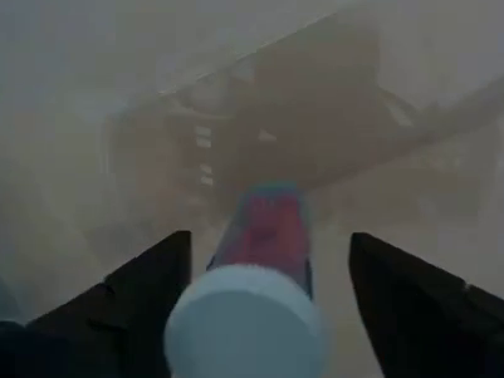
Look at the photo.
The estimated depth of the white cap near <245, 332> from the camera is 0.066 m.
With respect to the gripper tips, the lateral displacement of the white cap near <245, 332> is 0.009 m left.
